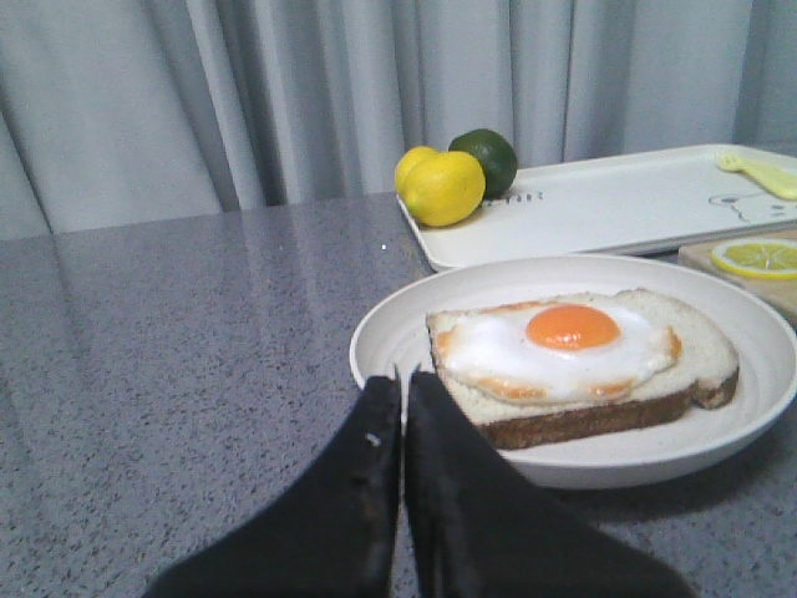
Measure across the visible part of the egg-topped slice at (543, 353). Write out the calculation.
Actual size ~ 10.7 cm
Edge pixels: (440, 360), (678, 344)
Size in the image = sqrt((678 - 440)**2 + (360 - 344)**2) = 239 px
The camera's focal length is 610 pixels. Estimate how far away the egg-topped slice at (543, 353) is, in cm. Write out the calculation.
Depth = focal length * actual size / size in the image = 610 * 10.7 / 239 = 27.3 cm
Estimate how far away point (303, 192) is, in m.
0.716
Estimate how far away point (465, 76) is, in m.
0.690
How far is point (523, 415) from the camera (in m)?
0.246
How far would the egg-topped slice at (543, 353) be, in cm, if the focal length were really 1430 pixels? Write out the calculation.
Depth = focal length * actual size / size in the image = 1430 * 10.7 / 239 = 64.0 cm
